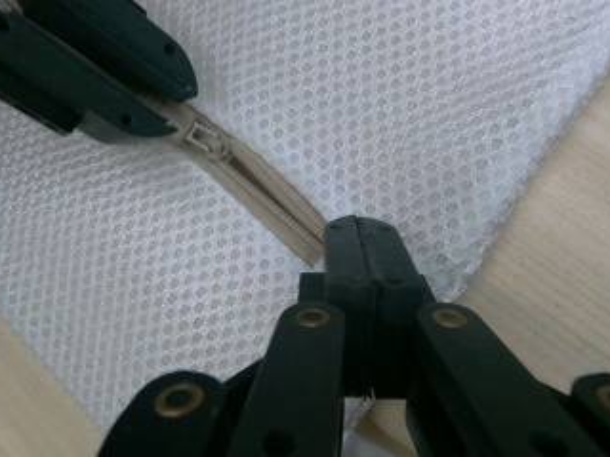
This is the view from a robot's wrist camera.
The camera is separated from pixel (12, 19) by 3 in.
In this image, the depth of the beige zipper near (264, 197) is roughly 5 in.
The Euclidean distance from pixel (591, 61) to pixel (12, 19) measures 5 in.
The straight-line distance between pixel (122, 277) and the beige zipper near (264, 197) is 2 in.
The 3D distance between pixel (203, 393) and pixel (389, 65) comes to 4 in.
The range offset of pixel (122, 277) beyond pixel (523, 437) is 3 in.
Measured point to point, pixel (523, 437) and pixel (567, 206) are 3 in apart.
The range offset of pixel (591, 61) beyond pixel (203, 393) is 2 in.
